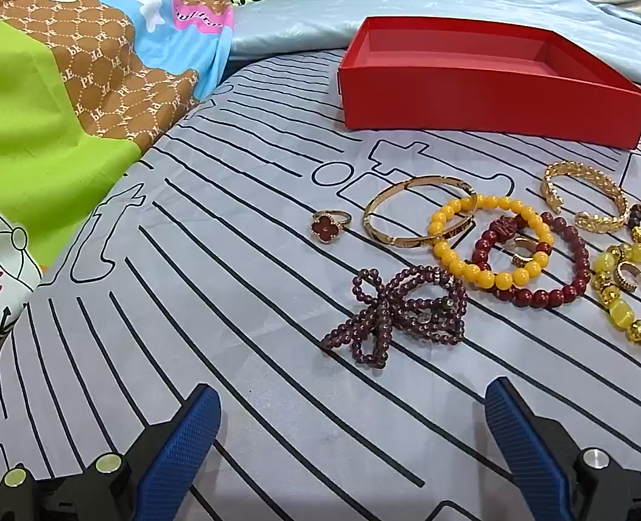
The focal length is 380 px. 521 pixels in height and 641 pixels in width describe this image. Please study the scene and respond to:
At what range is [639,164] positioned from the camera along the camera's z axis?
0.665ft

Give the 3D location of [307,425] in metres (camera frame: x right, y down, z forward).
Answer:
(-0.005, 0.058, 0.122)

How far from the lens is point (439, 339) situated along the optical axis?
133mm

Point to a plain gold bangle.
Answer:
(414, 213)

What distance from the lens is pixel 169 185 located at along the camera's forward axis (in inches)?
9.79

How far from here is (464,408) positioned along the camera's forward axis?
117 millimetres

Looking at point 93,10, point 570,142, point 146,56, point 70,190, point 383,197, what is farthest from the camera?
point 146,56

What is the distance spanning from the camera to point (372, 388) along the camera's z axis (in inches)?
5.07

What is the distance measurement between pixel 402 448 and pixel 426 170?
163 mm

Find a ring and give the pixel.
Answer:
(329, 227)

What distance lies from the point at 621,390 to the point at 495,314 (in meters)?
0.065

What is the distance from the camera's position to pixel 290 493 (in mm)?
105

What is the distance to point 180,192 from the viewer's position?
24.0 cm

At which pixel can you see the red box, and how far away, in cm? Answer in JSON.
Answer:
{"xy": [490, 86], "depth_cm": 21.5}

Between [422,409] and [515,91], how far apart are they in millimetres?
216

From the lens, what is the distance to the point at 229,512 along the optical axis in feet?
0.334

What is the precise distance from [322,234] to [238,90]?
0.881ft

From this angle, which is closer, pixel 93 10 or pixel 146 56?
pixel 93 10

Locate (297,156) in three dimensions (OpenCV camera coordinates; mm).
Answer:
(-16, -71, 249)

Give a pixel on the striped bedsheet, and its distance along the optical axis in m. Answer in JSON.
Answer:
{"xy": [252, 408], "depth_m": 0.129}

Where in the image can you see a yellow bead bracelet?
(490,244)

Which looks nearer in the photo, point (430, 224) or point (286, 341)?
point (286, 341)

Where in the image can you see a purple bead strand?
[399,314]
